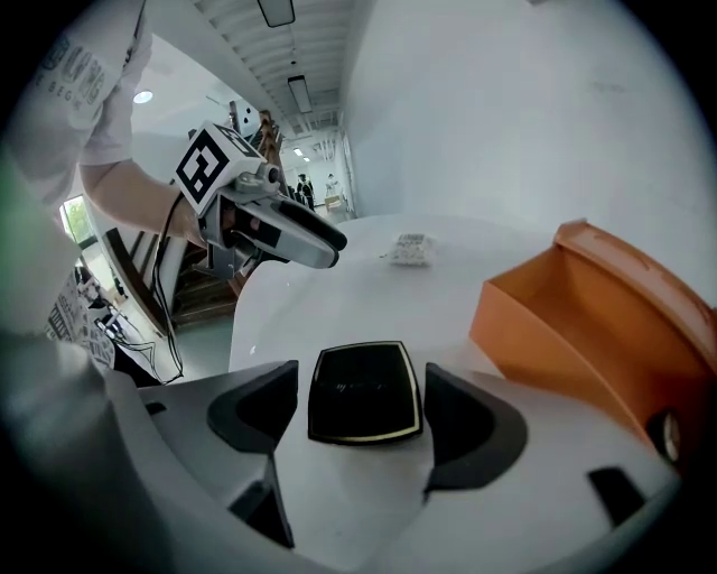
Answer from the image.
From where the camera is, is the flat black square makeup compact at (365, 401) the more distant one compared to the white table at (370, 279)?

No

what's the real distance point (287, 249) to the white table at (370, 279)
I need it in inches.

Around 5.1 inches

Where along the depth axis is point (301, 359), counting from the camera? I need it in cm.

Around 14.8 centimetres

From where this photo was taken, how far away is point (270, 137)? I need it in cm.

Around 208.3 centimetres

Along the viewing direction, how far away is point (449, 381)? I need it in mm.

Around 74 millimetres

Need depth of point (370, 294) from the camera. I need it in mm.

Around 211 millimetres

